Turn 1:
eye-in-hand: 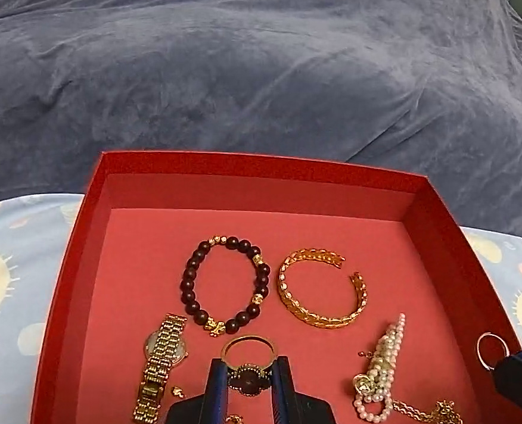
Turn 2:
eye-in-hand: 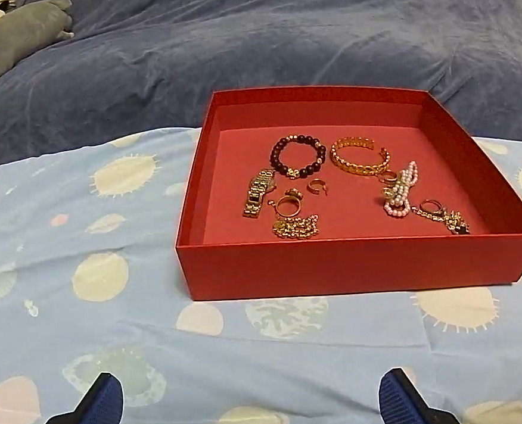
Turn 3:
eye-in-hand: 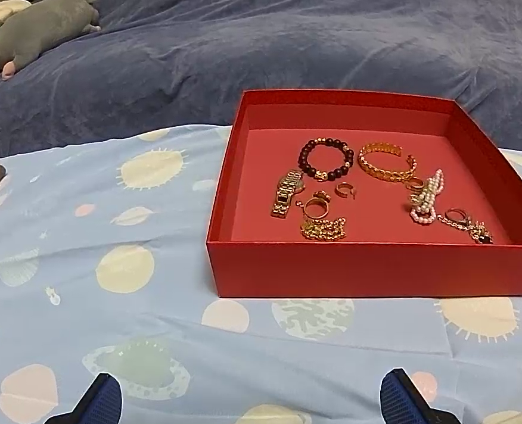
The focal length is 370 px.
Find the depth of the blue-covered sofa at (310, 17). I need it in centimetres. Roughly 92.3 centimetres.
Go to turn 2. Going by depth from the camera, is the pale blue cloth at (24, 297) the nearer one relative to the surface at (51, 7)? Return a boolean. True
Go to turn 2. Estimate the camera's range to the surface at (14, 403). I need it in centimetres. Roughly 17.1 centimetres.
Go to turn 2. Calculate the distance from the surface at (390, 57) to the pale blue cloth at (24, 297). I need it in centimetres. Roughly 81.4 centimetres.
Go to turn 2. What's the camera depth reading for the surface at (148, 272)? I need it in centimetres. Roughly 25.3 centimetres.
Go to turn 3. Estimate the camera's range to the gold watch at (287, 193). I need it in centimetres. Roughly 30.3 centimetres.
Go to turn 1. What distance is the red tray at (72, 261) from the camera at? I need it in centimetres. Roughly 16.7 centimetres.
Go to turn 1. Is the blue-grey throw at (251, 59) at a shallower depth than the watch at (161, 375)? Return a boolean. False
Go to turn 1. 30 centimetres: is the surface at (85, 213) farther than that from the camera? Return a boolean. False
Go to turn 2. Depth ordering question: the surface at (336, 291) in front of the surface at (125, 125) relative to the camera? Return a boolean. True
